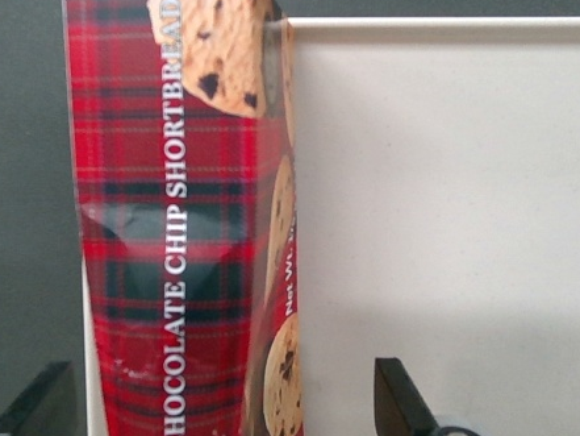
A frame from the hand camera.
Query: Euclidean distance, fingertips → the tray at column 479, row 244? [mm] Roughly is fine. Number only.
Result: 101
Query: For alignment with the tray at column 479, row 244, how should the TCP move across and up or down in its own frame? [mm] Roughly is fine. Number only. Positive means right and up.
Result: +93, +31
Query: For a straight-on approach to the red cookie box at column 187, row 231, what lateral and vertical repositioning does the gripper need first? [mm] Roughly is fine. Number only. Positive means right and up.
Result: -4, +53
